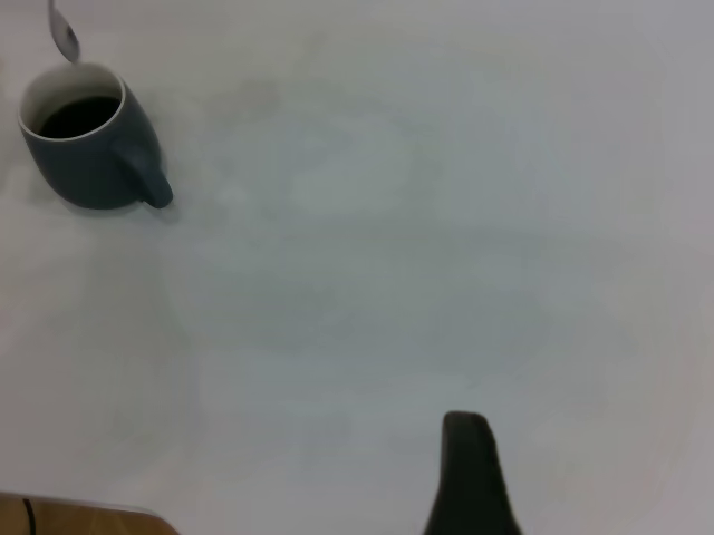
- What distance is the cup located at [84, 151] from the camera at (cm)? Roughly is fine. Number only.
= 52
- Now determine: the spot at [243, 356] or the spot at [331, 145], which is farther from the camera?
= spot at [331, 145]
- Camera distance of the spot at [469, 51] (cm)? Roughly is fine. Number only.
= 69
